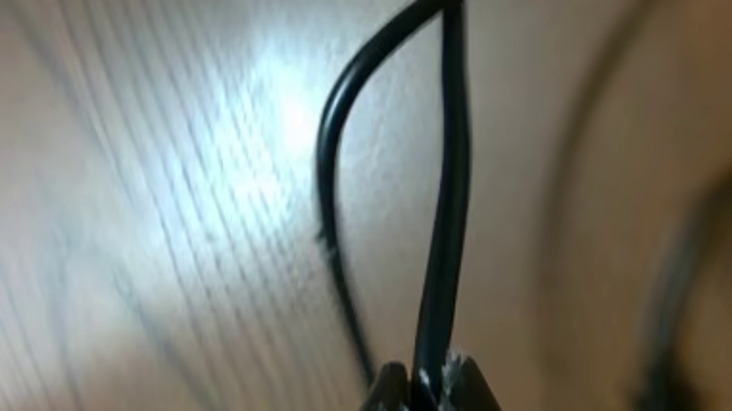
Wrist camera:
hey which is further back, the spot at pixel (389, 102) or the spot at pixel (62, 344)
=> Comparing the spot at pixel (62, 344) and the spot at pixel (389, 102), the more distant object is the spot at pixel (62, 344).
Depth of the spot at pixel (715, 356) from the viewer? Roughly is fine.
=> The distance between the camera and the spot at pixel (715, 356) comes out to 17 cm.
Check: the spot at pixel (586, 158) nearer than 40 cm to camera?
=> yes
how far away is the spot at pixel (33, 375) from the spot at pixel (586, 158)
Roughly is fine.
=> Taking depth into account, the spot at pixel (586, 158) and the spot at pixel (33, 375) are 25 cm apart.
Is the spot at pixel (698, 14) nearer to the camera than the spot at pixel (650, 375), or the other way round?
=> Between the spot at pixel (698, 14) and the spot at pixel (650, 375), the nearer to the camera turns out to be the spot at pixel (698, 14).
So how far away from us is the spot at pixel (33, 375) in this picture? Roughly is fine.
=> The camera sees the spot at pixel (33, 375) at a depth of 28 cm.
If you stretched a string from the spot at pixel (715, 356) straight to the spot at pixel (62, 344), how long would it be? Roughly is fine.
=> The 3D distance between the spot at pixel (715, 356) and the spot at pixel (62, 344) comes to 24 cm.
